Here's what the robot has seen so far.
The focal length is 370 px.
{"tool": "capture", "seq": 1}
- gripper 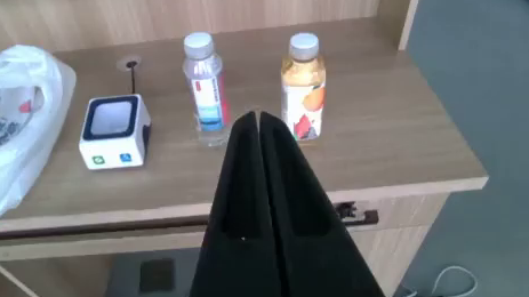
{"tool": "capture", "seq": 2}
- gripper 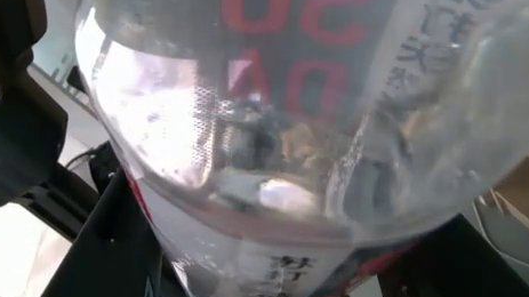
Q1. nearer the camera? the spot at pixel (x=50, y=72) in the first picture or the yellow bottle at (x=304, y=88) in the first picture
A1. The yellow bottle at (x=304, y=88) in the first picture.

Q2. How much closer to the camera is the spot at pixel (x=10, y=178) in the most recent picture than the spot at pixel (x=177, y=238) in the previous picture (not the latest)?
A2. 39 centimetres.

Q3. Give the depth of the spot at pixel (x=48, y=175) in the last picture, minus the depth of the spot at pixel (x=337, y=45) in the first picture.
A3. -57 centimetres.

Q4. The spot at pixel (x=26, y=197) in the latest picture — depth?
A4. Approximately 27 centimetres.

